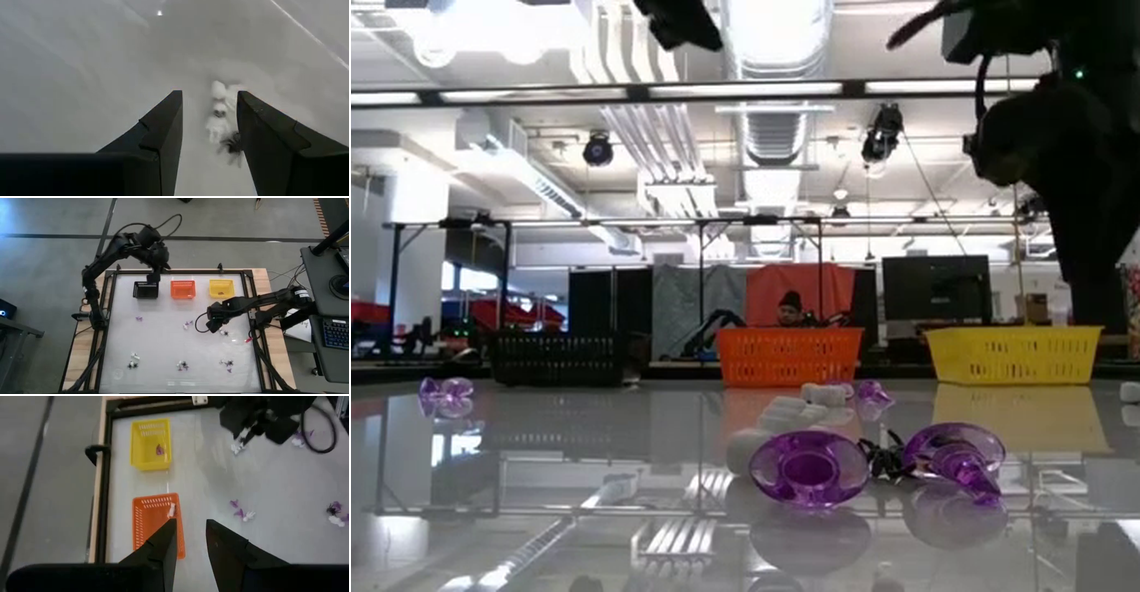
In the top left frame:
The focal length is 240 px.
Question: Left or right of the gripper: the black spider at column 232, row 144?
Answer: Hmm, right.

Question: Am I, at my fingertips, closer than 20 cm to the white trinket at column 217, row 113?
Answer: yes

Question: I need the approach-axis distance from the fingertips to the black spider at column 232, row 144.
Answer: The black spider at column 232, row 144 is 6.6 cm ahead.

